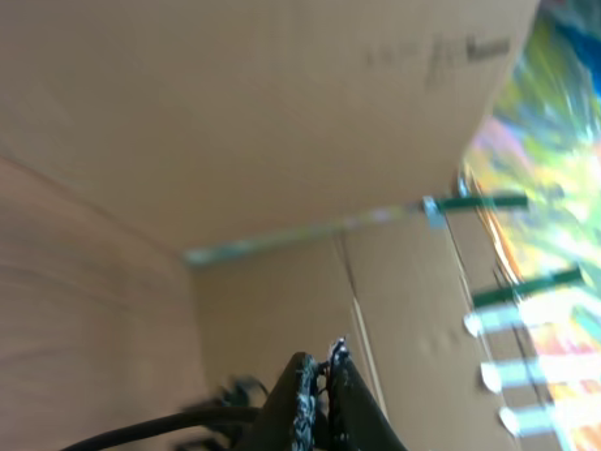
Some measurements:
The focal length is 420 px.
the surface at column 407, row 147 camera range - 33.0 in
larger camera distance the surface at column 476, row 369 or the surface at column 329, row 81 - The surface at column 476, row 369
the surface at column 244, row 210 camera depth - 38.0 in
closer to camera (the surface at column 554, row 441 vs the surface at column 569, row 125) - The surface at column 554, row 441
